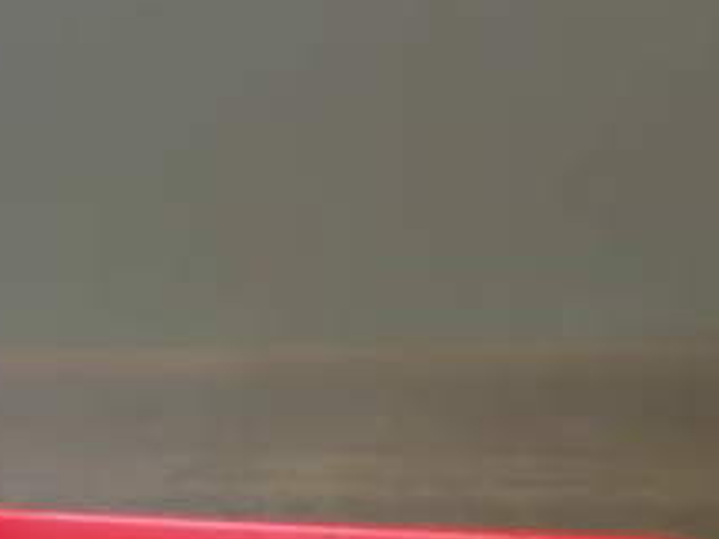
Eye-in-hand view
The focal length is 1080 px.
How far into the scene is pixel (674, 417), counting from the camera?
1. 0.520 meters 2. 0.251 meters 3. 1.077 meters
1
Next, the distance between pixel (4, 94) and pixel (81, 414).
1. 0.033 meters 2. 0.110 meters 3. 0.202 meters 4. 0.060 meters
3
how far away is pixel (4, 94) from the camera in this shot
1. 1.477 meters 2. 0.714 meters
2
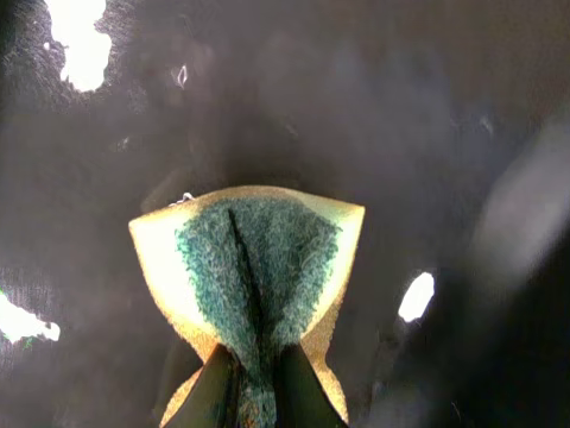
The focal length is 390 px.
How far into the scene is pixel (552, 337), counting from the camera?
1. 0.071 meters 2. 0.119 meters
2
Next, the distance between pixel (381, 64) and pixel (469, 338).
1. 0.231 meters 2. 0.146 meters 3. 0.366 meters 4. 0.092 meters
4
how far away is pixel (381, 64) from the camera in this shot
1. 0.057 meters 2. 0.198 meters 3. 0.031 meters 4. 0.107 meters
4
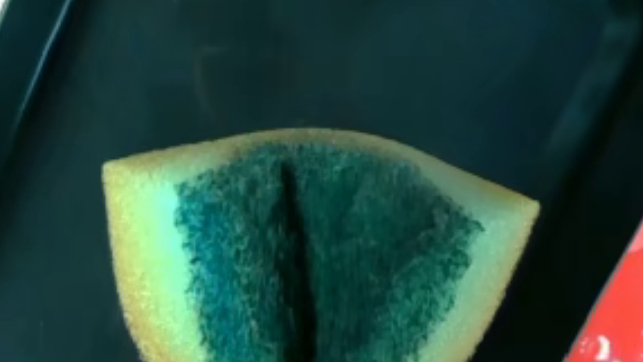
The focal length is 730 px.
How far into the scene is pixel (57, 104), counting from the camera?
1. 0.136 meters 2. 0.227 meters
2
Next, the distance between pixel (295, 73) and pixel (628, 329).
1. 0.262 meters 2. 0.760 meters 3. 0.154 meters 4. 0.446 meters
3
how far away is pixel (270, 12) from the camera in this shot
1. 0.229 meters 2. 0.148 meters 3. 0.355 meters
1
